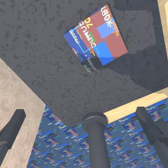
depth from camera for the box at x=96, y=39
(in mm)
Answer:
259 mm
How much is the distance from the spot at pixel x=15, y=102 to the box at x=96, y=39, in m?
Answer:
0.580 m
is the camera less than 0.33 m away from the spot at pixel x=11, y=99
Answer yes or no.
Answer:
no
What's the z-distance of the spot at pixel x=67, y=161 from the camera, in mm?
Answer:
2080 mm
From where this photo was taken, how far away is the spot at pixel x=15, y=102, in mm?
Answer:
654 mm
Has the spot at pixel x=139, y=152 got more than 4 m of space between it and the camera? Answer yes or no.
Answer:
no
